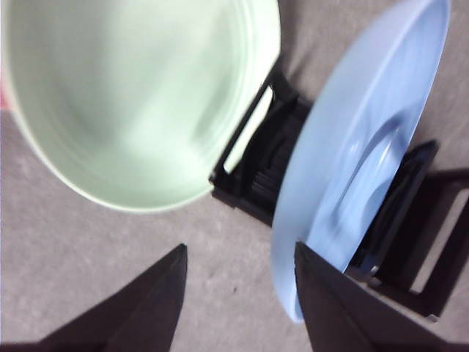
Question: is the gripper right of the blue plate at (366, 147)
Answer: no

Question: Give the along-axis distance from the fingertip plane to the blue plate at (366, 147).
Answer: 12.5 centimetres

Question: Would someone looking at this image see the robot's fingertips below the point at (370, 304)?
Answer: no

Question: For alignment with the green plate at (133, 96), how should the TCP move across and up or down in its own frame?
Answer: 7.1 centimetres to the left, then 4.2 centimetres up

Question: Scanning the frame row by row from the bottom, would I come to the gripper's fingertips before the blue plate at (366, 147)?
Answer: yes

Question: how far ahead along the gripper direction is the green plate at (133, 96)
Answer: 11.6 centimetres

